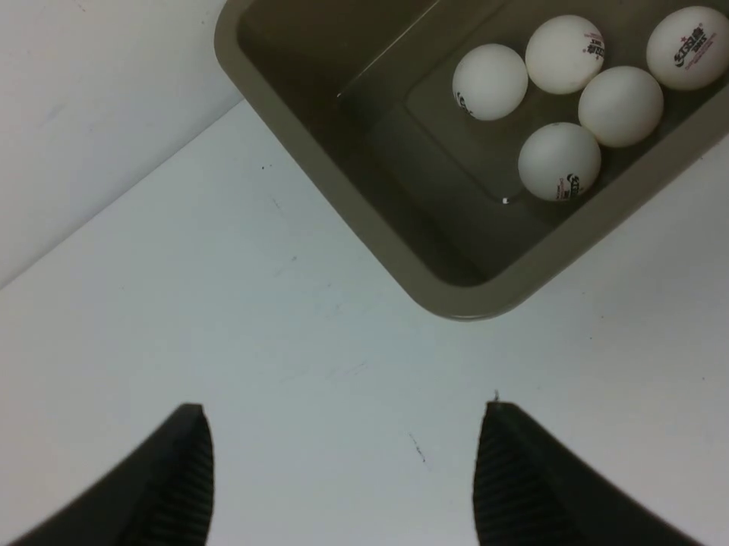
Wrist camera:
What's the distance from my viewpoint to pixel (515,362) (inches)?
Answer: 14.2
What's the distance from my viewpoint to pixel (416,481) (inches)?
Answer: 14.1
What's the distance from my viewpoint to pixel (619,309) (inches)?
Answer: 13.9
What's the distance from my viewpoint to pixel (689,419) (inches)?
Answer: 13.0
